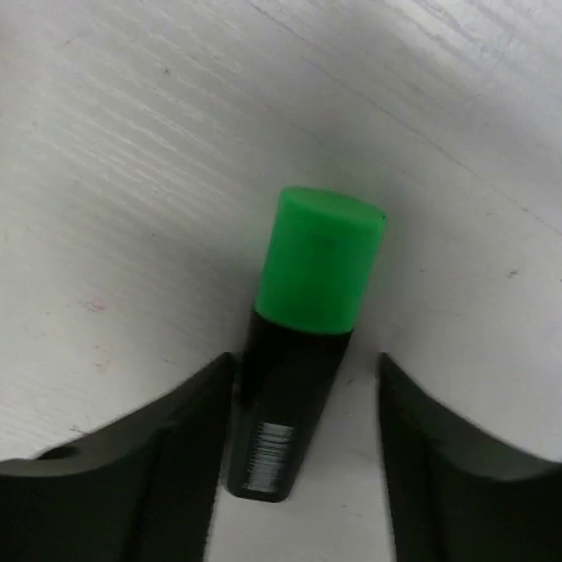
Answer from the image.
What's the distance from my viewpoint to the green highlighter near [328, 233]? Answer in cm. about 11.3 centimeters
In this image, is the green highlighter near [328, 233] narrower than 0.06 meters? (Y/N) Y
